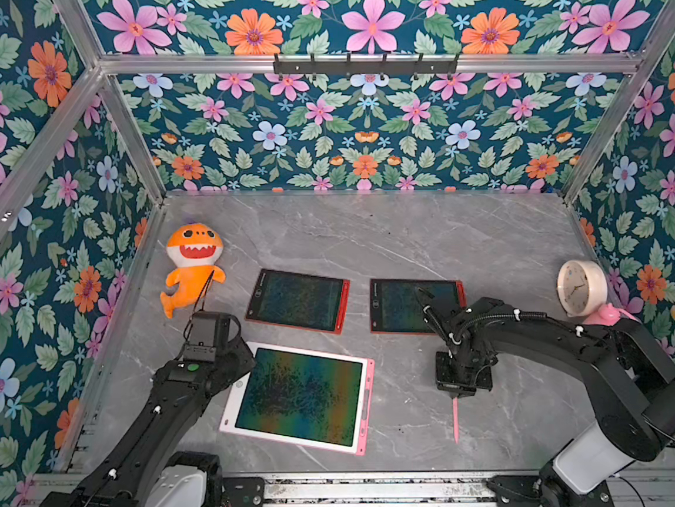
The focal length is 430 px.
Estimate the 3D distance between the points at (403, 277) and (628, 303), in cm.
54.2
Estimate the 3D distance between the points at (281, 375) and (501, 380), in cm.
45.7
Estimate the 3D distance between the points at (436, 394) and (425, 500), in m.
0.190
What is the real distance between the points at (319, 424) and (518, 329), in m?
0.442
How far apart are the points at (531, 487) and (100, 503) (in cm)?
68.9
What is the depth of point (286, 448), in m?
0.812
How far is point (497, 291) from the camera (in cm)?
103.2
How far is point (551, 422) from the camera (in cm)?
84.2
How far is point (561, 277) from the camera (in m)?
1.006
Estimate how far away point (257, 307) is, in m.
1.002
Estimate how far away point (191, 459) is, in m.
0.671
